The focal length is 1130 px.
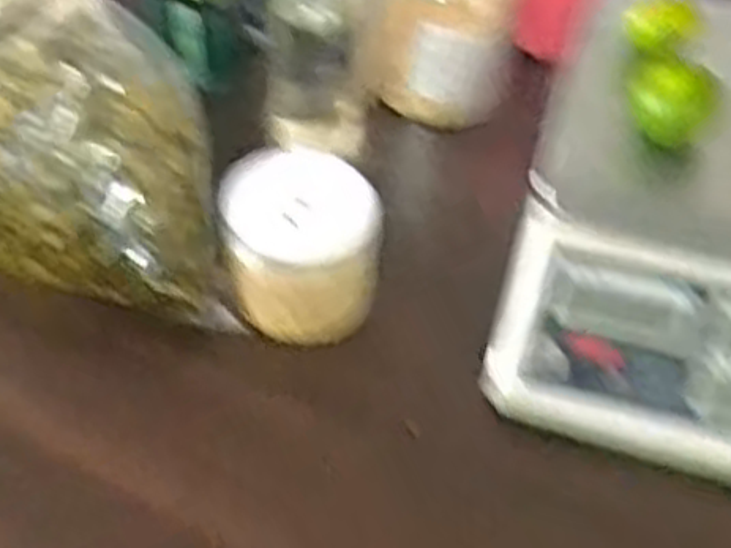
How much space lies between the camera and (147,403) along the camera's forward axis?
0.639 meters

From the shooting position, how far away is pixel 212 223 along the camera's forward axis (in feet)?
2.162

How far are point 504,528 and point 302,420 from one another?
124mm

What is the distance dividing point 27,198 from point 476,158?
31.2 cm

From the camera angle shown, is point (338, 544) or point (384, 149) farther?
point (384, 149)

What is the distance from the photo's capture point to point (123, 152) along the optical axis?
0.621m

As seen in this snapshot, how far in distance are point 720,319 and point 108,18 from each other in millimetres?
386

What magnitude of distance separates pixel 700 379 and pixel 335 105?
11.95 inches

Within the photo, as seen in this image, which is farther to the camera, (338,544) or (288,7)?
(288,7)

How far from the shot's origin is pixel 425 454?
0.627 meters

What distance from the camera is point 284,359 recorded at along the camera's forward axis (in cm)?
65.9

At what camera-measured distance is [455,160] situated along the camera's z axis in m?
0.784

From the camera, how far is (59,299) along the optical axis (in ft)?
2.141

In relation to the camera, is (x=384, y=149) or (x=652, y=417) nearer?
(x=652, y=417)

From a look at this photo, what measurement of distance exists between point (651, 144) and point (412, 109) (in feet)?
0.645

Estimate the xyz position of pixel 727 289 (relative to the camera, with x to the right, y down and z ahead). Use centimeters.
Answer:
(18.8, 0.8, 60.2)

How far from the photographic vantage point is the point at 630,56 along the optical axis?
63.5 centimetres

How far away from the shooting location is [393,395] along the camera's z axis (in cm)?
64.2

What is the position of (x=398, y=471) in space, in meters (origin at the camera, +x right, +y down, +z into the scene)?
(0.018, 0.107, 0.622)

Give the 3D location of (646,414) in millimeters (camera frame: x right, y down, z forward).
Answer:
(146, 73, 602)

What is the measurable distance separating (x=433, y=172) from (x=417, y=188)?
1.5cm
